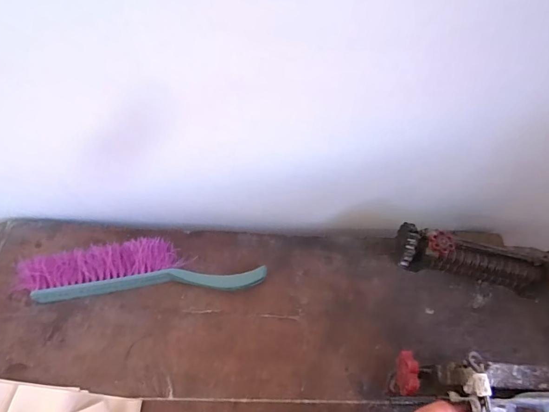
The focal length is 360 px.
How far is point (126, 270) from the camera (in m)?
0.529
